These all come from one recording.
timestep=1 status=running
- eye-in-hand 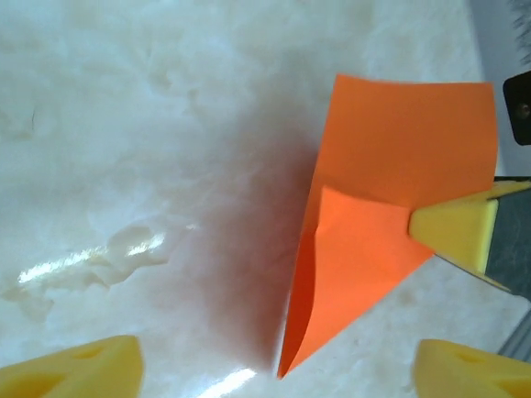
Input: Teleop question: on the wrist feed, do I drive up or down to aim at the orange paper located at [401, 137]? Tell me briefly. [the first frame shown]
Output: Direction: up.
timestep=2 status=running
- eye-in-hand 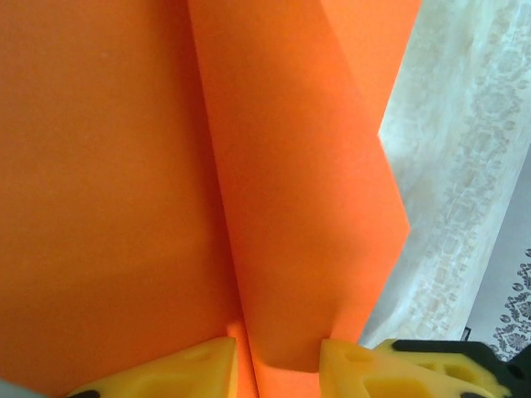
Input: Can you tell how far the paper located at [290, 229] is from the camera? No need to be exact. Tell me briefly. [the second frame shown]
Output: 8 cm.
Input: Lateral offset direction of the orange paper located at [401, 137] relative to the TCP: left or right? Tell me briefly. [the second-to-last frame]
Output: Going by the photo, right.
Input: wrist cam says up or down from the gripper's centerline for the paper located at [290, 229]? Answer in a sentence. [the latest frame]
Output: The answer is up.
